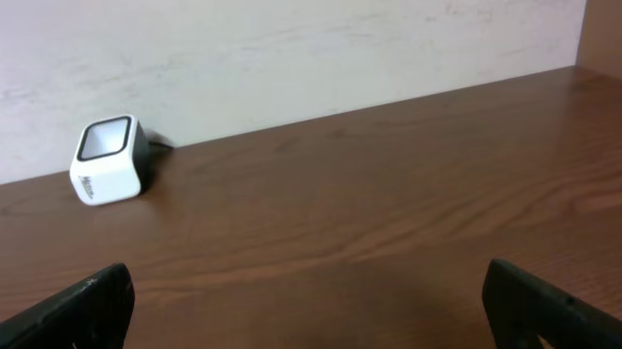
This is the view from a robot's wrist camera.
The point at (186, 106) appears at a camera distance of 21.6 inches.
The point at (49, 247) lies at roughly 15.9 inches from the camera.
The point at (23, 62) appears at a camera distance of 19.2 inches.
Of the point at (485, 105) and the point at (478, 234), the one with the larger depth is the point at (485, 105).
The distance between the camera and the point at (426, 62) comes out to 21.9 inches.
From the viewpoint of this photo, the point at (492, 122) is 18.7 inches away.
